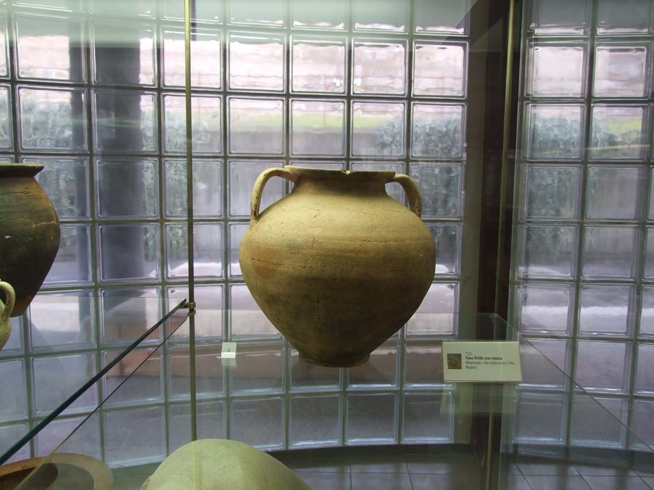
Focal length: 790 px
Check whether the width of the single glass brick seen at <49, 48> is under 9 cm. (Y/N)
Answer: N
